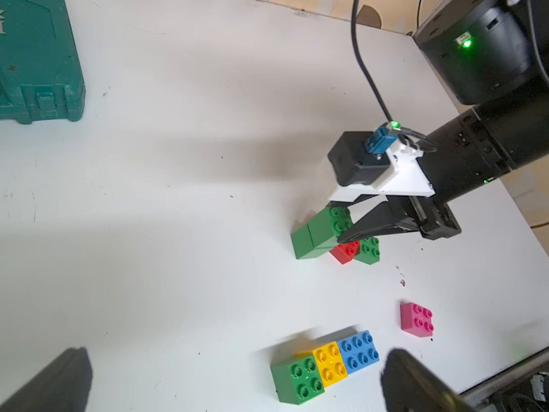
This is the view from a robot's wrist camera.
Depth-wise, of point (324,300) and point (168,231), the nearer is point (168,231).
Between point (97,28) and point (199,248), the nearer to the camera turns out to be point (199,248).
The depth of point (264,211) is 397 millimetres.
